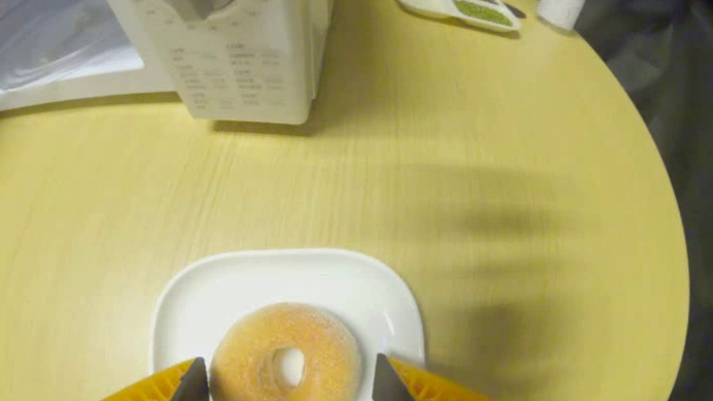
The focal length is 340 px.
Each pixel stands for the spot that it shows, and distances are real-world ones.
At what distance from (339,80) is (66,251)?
0.835ft

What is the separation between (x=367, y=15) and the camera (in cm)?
30.6

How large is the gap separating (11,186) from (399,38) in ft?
1.338

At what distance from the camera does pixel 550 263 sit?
188 mm

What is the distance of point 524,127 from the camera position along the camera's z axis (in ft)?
0.795

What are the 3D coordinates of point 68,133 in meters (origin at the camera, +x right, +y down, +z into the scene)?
(-0.256, -0.080, 0.211)

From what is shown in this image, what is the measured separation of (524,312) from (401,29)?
11.89 inches

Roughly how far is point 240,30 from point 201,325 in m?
0.175

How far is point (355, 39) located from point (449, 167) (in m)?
0.171

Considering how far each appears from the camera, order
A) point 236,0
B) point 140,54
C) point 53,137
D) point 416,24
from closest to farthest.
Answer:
point 236,0
point 140,54
point 53,137
point 416,24

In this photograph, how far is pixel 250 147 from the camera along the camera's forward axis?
0.212 meters

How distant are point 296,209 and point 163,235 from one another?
86 mm

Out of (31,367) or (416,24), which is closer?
(31,367)

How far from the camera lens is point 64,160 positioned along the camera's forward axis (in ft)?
0.650

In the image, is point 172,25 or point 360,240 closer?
point 172,25

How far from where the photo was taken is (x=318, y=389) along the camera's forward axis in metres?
0.120

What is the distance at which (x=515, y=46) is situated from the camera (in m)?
0.308

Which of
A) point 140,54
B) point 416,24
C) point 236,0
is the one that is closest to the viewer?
point 236,0

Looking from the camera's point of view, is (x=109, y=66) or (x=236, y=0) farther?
(x=109, y=66)

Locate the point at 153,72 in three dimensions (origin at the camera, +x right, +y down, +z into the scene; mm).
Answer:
(-143, -114, 194)

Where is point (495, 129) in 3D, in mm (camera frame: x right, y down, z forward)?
(110, -63, 237)

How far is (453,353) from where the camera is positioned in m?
0.158

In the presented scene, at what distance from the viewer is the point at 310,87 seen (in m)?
0.195
